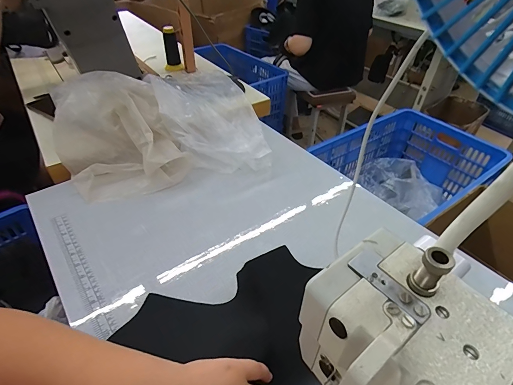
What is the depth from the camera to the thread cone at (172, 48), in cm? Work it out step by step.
Edge pixels: (171, 25), (174, 71)
Physical span across the line of sight ≈ 14.6 cm
Apparent span = √((174 − 171)² + (71 − 25)²) = 46 px
Focal length ≈ 310 px
Distance from the camera = focal length × physical span ÷ apparent span = 310 × 14.6 ÷ 46 = 98.4 cm
